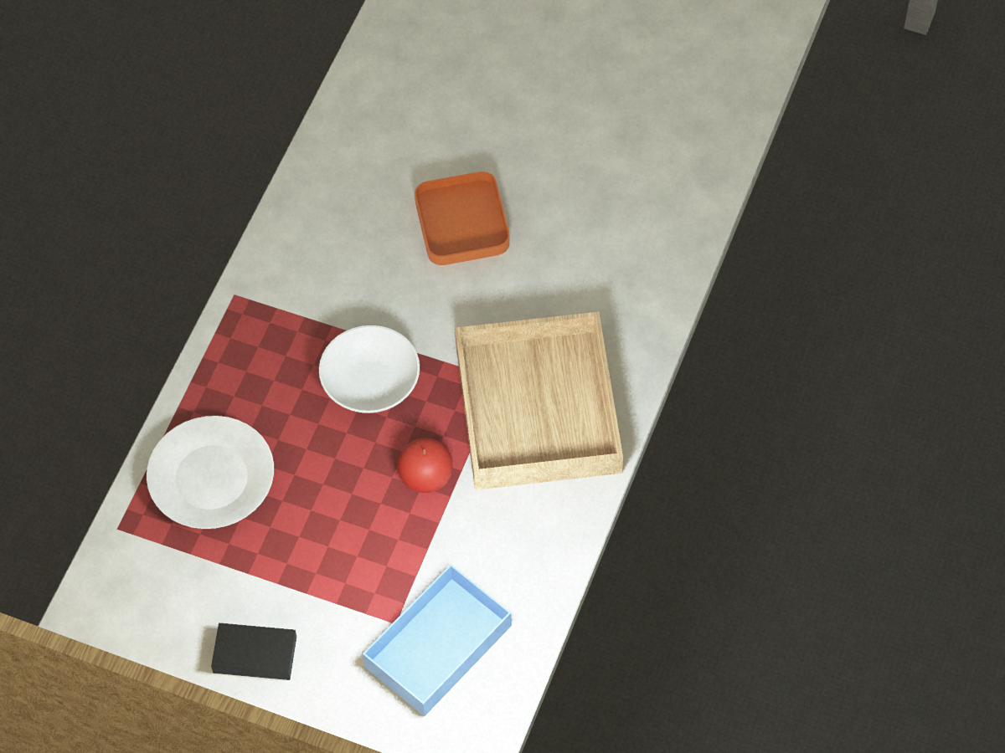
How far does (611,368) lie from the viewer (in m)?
3.721

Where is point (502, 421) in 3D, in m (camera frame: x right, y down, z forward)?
(-0.001, 0.065, 3.676)

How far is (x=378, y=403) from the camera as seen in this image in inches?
145.22

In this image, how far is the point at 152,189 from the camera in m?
4.915

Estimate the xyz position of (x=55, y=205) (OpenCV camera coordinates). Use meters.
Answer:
(-0.863, -0.331, 4.899)

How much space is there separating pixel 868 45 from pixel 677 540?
117.4 centimetres

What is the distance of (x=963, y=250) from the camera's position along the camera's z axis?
482.2cm

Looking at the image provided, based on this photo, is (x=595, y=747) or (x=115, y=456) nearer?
(x=595, y=747)

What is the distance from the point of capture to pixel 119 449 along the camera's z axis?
4.631 meters

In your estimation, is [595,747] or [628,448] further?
[595,747]

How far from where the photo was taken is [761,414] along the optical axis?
15.259 feet

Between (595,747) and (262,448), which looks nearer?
(262,448)

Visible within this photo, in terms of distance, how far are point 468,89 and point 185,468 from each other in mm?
783

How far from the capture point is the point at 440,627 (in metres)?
3.516

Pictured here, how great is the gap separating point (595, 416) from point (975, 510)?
3.738 ft

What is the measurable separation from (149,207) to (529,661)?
173.1cm

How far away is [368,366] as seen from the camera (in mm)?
3722
